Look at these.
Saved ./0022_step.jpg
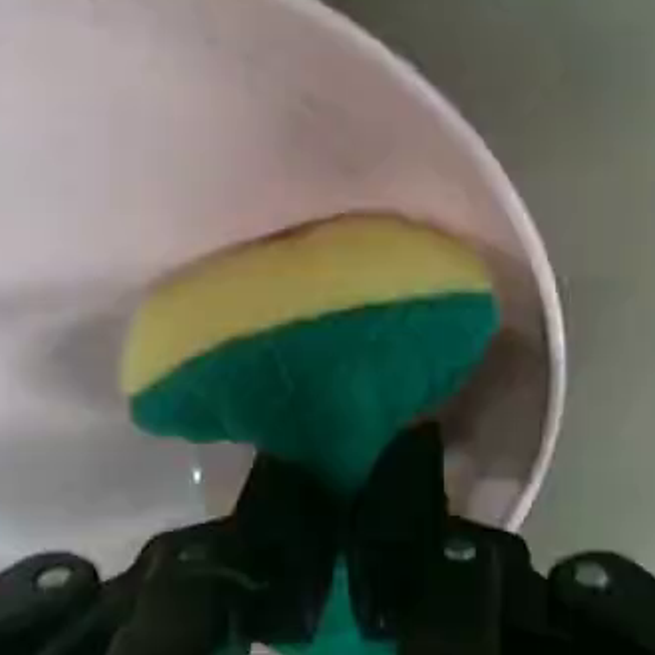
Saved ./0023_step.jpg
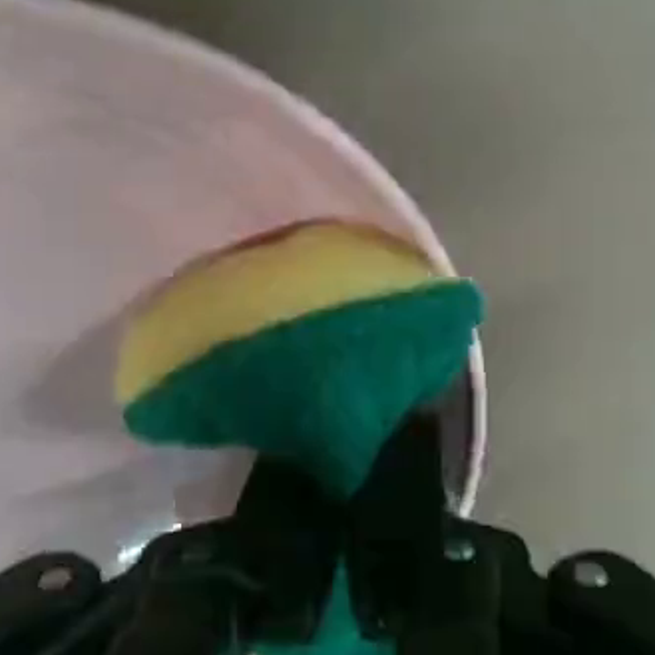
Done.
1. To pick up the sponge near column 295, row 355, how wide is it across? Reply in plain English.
The breadth of the sponge near column 295, row 355 is about 5.9 cm.
